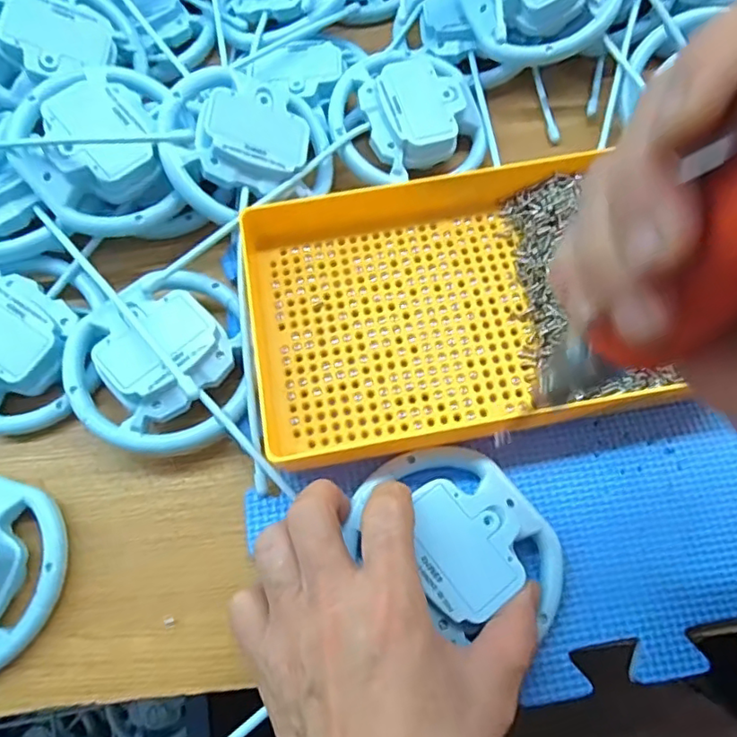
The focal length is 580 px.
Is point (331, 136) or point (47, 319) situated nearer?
point (47, 319)

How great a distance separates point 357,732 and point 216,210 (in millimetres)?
272

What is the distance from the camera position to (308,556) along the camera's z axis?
0.755ft

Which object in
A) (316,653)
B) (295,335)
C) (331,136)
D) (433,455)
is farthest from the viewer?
(331,136)

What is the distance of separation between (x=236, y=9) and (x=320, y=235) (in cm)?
20.4

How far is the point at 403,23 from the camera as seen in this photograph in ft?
1.361

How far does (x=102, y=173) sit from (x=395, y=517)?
24.6cm

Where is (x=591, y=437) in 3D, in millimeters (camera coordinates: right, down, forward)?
(118, 36, 306)

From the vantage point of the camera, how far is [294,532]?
23.7 cm

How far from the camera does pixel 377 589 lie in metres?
0.216

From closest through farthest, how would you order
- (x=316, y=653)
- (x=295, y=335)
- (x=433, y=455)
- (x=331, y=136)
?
(x=316, y=653) → (x=433, y=455) → (x=295, y=335) → (x=331, y=136)

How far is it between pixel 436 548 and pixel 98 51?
367 millimetres

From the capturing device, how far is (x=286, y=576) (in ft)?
0.761

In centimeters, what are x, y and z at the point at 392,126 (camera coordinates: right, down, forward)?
(1.5, -15.0, 35.8)

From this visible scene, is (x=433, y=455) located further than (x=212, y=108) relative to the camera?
No

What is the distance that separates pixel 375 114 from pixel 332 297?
0.128 metres

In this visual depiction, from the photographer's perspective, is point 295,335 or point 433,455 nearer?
point 433,455

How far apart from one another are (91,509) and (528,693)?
0.780ft

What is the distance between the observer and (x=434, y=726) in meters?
0.196

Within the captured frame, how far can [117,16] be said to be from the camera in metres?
0.396

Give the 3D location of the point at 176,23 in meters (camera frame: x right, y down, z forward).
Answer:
(-0.143, -0.256, 0.428)

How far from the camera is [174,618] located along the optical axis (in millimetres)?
287

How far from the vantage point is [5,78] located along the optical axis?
37.2 cm
